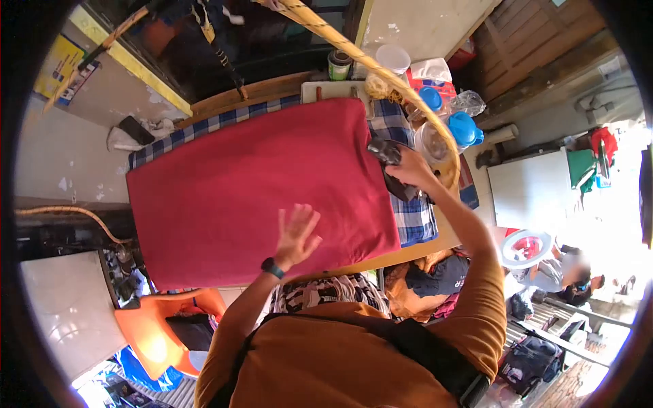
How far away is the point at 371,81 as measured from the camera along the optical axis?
21.33 inches

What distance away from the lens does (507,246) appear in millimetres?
1080

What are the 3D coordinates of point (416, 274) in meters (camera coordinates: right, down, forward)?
(0.306, 0.292, 0.711)

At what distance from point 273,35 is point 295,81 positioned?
0.74 metres

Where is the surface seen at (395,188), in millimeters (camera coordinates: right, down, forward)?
(168, -24, 575)

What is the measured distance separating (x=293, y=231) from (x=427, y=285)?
54.1 cm

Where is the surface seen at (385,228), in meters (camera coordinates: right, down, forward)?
(0.140, 0.087, 0.570)

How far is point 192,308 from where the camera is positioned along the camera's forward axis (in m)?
0.74

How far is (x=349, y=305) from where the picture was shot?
0.34m

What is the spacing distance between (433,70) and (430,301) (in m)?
0.88

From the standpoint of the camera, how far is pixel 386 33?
0.39 m

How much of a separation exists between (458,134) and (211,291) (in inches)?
45.64

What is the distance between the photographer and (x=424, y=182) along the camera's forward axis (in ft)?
1.35

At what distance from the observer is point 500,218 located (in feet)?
4.50

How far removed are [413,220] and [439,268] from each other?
0.28 m

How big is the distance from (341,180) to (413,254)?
391mm

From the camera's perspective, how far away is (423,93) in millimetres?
493

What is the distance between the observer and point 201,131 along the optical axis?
0.55 metres
